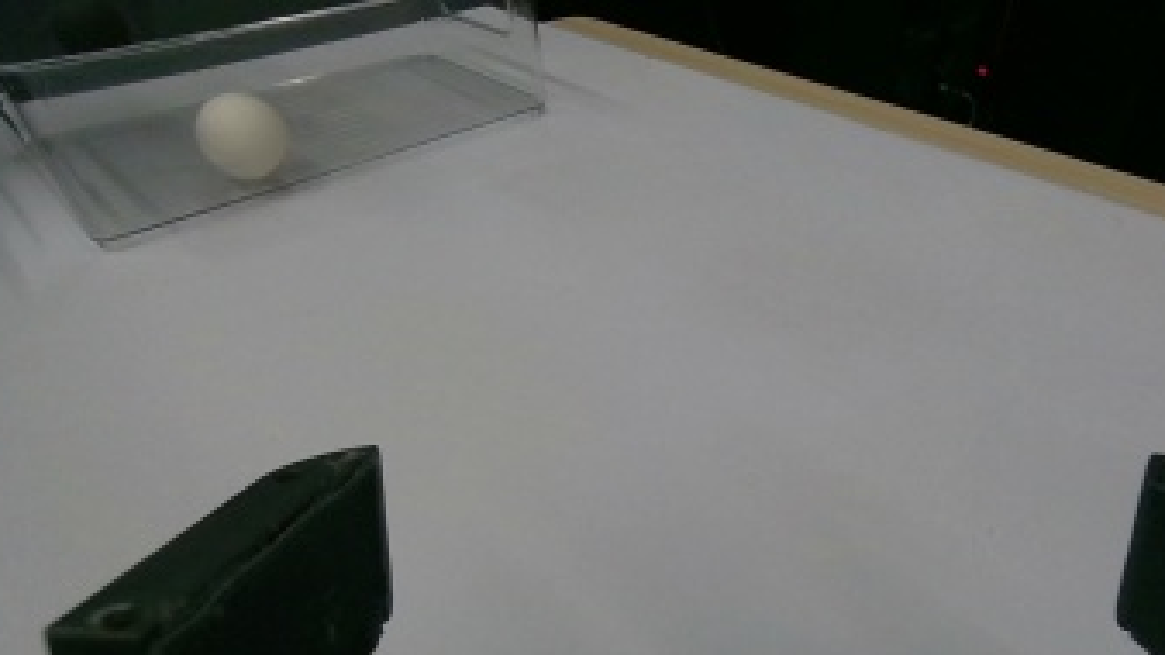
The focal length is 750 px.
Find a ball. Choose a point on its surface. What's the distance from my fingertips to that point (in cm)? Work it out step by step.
Where the fingertips would meet: at (737, 456), depth ≈ 11.2 cm
Ball: at (242, 132), depth ≈ 35.7 cm
Ahead = object depth - fingertip depth = 35.7 - 11.2 = 24.5 cm
Right of the fingertips ≈ -21.8 cm
Down from the fingertips ≈ -14.1 cm
Distance = sqrt(ahead^2 + right^2 + down^2) = sqrt(24.5^2 + (-21.8)^2 + (-14.1)^2) = 35.7 cm
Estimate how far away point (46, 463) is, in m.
0.24
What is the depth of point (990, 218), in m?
0.36
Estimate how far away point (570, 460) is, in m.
0.24
